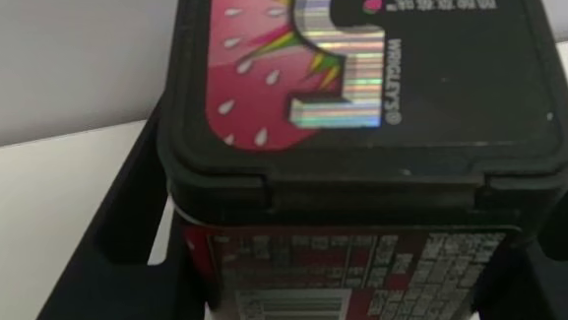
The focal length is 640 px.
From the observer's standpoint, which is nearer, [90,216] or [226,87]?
[226,87]

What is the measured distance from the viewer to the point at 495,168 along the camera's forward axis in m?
0.075

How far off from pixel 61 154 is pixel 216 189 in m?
0.108

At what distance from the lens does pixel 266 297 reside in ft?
0.335

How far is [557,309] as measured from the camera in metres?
0.088

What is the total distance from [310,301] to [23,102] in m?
0.095

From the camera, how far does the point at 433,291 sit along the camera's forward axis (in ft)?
0.336

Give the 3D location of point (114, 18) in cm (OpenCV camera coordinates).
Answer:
(-3.8, -3.1, 13.7)

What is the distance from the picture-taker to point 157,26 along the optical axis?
142 mm

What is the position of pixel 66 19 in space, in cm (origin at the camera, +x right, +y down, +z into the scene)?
(-4.8, -3.1, 13.5)

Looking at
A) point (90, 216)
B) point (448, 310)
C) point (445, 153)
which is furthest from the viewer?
point (90, 216)

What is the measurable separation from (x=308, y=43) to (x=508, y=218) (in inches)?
1.33

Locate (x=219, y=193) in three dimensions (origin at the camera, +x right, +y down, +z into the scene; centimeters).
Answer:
(-0.8, 0.4, 7.6)

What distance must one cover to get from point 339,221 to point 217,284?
0.084 feet

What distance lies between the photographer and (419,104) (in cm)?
7.8

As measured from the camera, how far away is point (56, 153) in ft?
0.559

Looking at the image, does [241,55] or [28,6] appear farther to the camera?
[28,6]

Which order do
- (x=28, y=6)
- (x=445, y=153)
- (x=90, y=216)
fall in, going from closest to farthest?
1. (x=445, y=153)
2. (x=28, y=6)
3. (x=90, y=216)

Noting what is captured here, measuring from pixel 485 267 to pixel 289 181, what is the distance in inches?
1.48

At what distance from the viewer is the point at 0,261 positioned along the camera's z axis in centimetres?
15.9

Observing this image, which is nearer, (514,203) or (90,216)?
(514,203)

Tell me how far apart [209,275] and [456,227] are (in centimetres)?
3.6

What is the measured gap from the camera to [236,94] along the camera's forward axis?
7.9 cm
